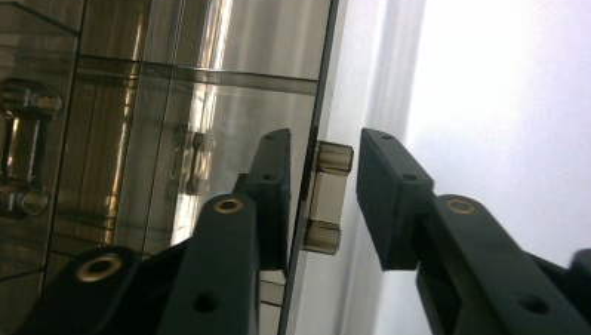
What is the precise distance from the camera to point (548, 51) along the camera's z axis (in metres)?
0.13

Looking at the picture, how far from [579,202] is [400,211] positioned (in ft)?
0.32

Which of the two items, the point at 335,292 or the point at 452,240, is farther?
the point at 335,292

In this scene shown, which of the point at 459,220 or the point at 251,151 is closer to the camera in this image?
the point at 459,220

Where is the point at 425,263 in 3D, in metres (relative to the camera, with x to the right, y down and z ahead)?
(0.030, 0.022, 0.073)

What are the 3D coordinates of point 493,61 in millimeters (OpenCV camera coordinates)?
(84, -45, 134)

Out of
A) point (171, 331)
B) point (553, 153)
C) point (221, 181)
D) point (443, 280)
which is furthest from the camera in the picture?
point (221, 181)

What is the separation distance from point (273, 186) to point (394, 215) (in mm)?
30

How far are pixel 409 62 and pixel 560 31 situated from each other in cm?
6.0

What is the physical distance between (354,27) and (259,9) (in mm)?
50

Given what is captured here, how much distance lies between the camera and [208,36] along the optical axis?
0.16 meters

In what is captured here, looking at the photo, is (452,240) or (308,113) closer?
(452,240)

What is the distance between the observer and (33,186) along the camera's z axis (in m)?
0.08

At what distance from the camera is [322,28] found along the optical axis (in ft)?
0.51

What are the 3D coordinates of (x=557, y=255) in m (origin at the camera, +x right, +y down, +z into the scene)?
(0.105, 0.035, 0.125)

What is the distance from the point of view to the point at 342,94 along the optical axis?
150mm

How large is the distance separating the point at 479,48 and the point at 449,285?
0.11 m

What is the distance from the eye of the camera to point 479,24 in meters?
0.14

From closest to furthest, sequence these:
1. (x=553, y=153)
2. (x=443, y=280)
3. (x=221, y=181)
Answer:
(x=443, y=280), (x=553, y=153), (x=221, y=181)

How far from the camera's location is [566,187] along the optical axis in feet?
0.41

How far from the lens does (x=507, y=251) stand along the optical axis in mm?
60

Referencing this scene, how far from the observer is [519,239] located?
129 mm

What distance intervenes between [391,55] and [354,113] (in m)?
0.03
